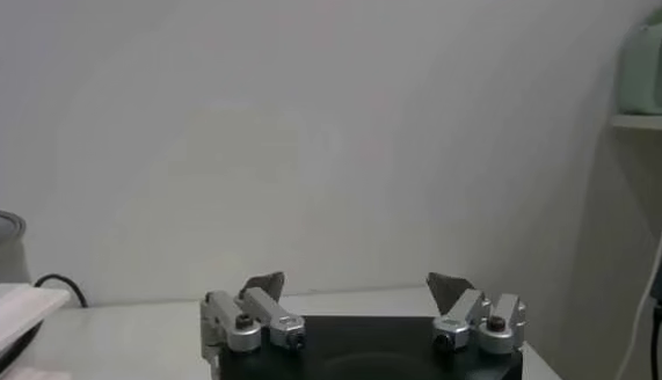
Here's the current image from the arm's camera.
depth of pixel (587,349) Around 690 millimeters
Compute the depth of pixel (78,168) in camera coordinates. Around 565 millimeters
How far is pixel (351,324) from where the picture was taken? Around 160 millimeters
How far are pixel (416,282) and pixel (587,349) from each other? Around 367 millimeters
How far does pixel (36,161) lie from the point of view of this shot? Around 560 millimeters
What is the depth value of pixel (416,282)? Around 634 millimeters
